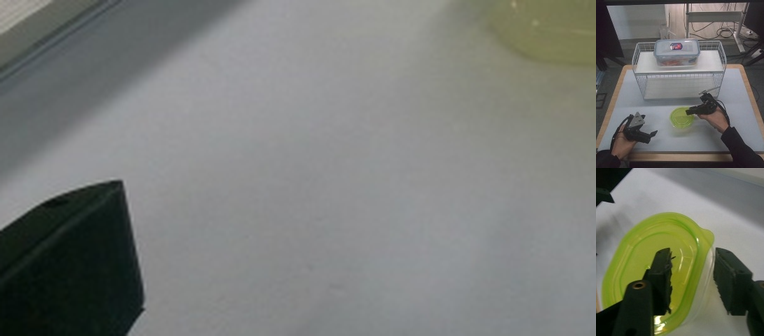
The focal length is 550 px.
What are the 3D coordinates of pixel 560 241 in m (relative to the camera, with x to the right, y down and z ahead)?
(0.072, 0.020, 0.142)

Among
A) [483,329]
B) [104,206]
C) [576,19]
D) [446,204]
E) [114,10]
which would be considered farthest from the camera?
[114,10]

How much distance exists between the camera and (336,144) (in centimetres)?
17.2

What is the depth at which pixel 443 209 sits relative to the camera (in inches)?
6.03

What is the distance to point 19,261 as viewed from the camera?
70mm

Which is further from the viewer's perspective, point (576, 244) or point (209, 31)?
point (209, 31)

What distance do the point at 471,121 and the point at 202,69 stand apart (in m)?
0.09

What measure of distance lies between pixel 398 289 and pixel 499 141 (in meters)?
0.06

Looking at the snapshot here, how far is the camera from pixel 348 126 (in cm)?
17.5

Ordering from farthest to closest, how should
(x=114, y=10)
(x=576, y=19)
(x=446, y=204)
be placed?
1. (x=114, y=10)
2. (x=576, y=19)
3. (x=446, y=204)

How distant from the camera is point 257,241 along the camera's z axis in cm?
15.5

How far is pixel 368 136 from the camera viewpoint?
0.17 metres

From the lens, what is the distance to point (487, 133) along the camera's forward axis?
0.547 ft

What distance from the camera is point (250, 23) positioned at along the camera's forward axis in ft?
0.69

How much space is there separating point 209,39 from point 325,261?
101 mm

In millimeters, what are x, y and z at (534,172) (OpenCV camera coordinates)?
(71, 1, 156)

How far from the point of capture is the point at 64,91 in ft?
0.65

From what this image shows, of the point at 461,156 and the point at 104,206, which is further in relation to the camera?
the point at 461,156

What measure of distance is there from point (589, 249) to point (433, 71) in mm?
79

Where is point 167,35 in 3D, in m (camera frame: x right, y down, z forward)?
(-0.047, -0.048, 0.210)

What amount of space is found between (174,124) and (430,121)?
8.3cm

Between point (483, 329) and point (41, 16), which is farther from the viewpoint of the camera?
point (41, 16)

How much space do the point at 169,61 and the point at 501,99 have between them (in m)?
0.12
